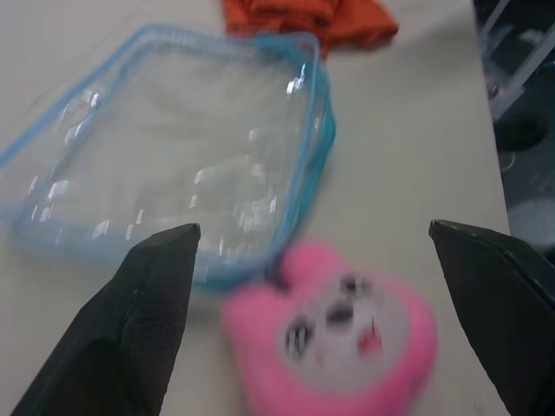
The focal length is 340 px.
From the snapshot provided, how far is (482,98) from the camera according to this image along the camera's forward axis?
0.338 metres

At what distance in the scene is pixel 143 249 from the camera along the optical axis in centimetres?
7.6

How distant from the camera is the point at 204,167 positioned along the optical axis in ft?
0.808

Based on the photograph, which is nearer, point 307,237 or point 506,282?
point 506,282

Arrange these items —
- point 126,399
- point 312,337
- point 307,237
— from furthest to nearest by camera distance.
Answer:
point 307,237 → point 312,337 → point 126,399

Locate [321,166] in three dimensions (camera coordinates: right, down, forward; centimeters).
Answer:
(3.2, -3.2, 25.4)

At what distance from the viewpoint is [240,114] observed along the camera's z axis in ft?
0.932

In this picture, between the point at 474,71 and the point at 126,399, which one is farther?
the point at 474,71

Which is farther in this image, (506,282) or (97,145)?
(97,145)

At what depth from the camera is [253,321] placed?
0.153m

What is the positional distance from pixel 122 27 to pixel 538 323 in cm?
42.2

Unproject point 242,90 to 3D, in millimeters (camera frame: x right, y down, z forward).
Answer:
(-32, -107, 307)

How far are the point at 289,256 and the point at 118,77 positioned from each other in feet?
0.749

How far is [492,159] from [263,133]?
0.195 meters

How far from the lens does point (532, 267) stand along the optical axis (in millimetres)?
66

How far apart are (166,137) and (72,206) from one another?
0.277 ft

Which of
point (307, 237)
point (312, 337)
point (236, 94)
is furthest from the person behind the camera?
point (236, 94)

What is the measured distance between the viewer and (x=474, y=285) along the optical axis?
0.078 meters

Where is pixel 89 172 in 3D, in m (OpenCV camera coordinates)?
(-0.129, -0.026, 0.234)

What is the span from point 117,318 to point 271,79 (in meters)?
0.299

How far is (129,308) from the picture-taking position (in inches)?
2.38

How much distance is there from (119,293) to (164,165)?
195mm

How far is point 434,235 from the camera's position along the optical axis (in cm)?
9.9
